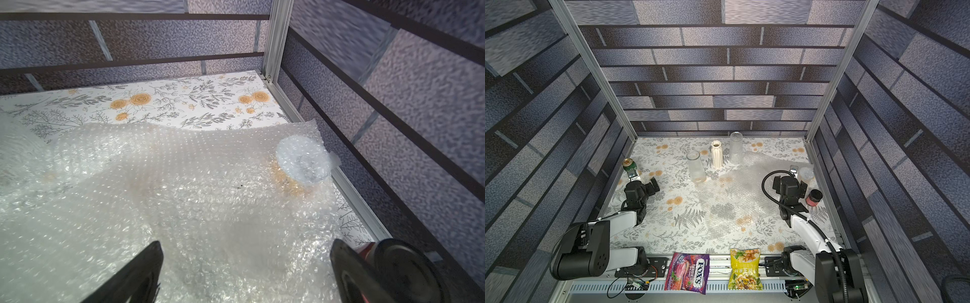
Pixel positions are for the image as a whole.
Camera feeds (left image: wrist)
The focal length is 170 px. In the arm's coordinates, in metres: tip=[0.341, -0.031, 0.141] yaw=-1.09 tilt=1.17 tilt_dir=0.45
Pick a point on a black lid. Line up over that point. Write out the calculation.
Black lid: at (401, 272)
Spot straight below the gripper: (236, 278)
Error right in the picture ≈ 0.130 m
Error up in the picture ≈ -0.002 m
Picture right, in the arm's axes = (cos(yaw), sin(yaw)) = (cos(-1.09), sin(-1.09)) = (0.462, -0.887)
Picture up, in the arm's axes = (-sin(yaw), cos(yaw)) = (0.887, 0.462)
Move = error right × picture right + error up × picture up = 0.130 × (0.462, -0.887) + (-0.002) × (0.887, 0.462) = (0.058, -0.116) m
New position = tip + move = (0.341, -0.031) + (0.058, -0.116) = (0.399, -0.147) m
Length of the move = √(0.058² + (-0.116)²) = 0.130 m
Lined up already (within 0.02 m)? 0.130 ≥ 0.02, so no
